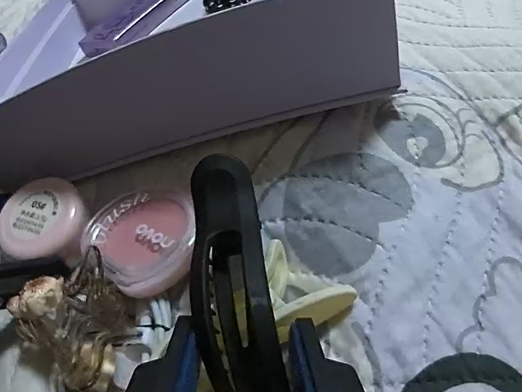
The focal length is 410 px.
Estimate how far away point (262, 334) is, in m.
0.109
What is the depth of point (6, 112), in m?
0.163
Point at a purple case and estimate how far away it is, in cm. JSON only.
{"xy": [155, 3], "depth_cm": 27.3}
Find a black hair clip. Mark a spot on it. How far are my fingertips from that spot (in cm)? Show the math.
Where the fingertips would meet: pixel (249, 333), depth ≈ 12.9 cm
Black hair clip: pixel (233, 320), depth ≈ 11.6 cm
Forward = object depth - fingertip depth = 11.6 - 12.9 = -1.3 cm
Right of the fingertips ≈ -0.5 cm
Down from the fingertips ≈ -0.8 cm
Straight-line distance = sqrt(forward^2 + right^2 + down^2) = sqrt((-1.3)^2 + (-0.5)^2 + (-0.8)^2) = 1.6 cm
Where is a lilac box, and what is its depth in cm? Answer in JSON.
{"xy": [313, 42], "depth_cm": 15.0}
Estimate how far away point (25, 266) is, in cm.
15.0
